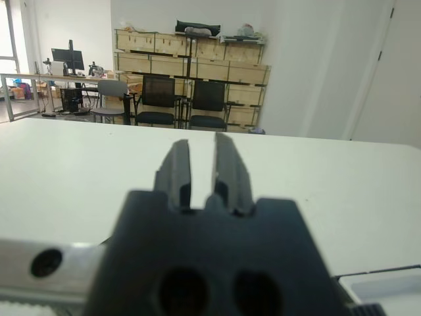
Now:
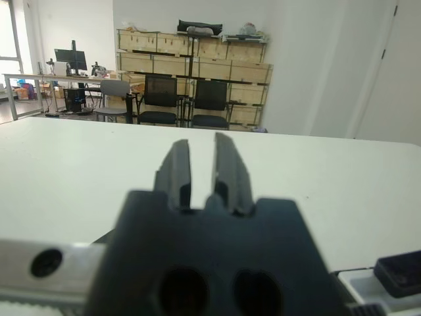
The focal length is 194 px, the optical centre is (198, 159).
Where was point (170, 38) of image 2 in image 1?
[168, 38]
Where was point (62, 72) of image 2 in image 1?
[59, 72]
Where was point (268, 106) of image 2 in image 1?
[265, 107]
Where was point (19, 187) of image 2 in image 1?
[15, 190]
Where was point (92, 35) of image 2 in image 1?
[89, 35]
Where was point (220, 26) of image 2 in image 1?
[218, 26]
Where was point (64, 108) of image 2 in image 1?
[61, 108]
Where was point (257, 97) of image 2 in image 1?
[255, 97]
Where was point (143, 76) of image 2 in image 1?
[141, 76]
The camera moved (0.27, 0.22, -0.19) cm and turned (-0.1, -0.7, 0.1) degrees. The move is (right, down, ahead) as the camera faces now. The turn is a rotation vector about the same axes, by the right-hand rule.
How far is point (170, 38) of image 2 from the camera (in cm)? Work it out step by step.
Same point in image 1: (168, 38)
Lens distortion: small
With the camera's turn undone = (168, 38) rotated by (0.1, 0.7, -0.1) degrees = (170, 38)
Shift in x = 170 − 170 = 0 px, too small to triangulate
Estimated depth ≈ 239.4 cm
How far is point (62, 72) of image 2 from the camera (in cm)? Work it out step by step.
Same point in image 1: (59, 72)
Lens distortion: small
With the camera's turn undone = (59, 72) rotated by (0.1, 0.7, -0.1) degrees = (62, 73)
Shift in y = 73 − 72 = 1 px, too small to triangulate
Estimated depth ≈ 267.6 cm
